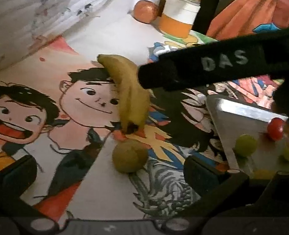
1. Distance from the round green-brown fruit located at <130, 155> to the red cherry-like fruit located at <275, 129>?
Looks like 0.228 m.
2. which one is more distant the spot at <141, 146> or the red cherry-like fruit located at <275, 129>
The red cherry-like fruit located at <275, 129> is more distant.
3. Which one is more distant from the lens: the round green-brown fruit located at <130, 155> or the yellow banana located at <130, 94>?
The yellow banana, I'd say.
4. The spot at <275, 141>: how much farther than the spot at <138, 130>?
Something like 0.073 m.
